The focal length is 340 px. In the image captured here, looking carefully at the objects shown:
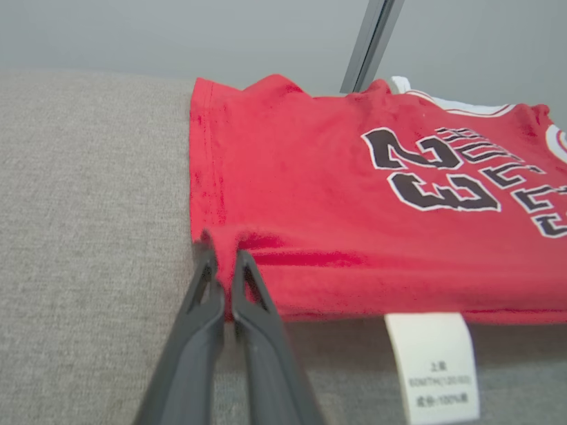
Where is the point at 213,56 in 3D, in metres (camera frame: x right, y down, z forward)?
(-0.132, -0.293, 0.637)

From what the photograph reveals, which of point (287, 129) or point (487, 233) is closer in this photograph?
point (487, 233)

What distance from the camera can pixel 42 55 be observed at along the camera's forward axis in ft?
1.85

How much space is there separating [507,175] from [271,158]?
7.06 inches

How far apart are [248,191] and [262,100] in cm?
13.4

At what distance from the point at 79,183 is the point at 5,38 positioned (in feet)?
1.89

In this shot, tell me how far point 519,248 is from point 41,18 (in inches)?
28.60

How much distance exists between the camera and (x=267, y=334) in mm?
72

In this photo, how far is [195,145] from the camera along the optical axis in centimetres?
24.4

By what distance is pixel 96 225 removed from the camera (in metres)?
0.17

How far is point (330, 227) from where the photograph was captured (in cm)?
19.4

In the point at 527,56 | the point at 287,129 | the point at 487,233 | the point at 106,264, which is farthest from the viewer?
the point at 527,56

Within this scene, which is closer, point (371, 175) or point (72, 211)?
point (72, 211)

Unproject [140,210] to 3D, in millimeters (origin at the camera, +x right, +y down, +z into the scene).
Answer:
(-82, -1, 186)

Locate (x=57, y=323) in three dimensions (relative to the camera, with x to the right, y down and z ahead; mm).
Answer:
(-96, 47, 128)

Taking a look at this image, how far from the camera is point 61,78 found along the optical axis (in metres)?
0.33

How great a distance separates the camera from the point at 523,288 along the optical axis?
0.16 metres

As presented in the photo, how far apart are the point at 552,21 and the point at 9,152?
0.94 m

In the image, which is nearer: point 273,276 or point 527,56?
point 273,276

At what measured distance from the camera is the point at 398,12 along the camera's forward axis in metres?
0.68

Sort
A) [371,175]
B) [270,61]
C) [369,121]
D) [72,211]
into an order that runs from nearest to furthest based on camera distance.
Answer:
1. [72,211]
2. [371,175]
3. [369,121]
4. [270,61]

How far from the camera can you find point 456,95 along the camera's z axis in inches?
31.06

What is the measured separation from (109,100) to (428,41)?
2.134 feet
